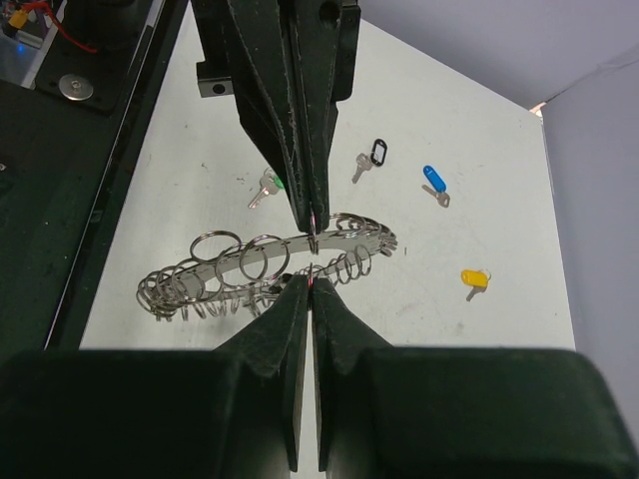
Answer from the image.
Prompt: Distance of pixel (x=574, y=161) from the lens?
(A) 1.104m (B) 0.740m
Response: B

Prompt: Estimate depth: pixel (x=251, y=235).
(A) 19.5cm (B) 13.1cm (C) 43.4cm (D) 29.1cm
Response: C

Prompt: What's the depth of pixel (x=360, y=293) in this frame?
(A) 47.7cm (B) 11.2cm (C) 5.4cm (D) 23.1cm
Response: A

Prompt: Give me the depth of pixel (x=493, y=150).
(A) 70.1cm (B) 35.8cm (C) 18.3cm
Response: A

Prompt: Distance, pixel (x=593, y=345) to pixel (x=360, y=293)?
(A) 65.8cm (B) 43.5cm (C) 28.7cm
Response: B

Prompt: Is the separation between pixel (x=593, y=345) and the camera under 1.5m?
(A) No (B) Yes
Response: B

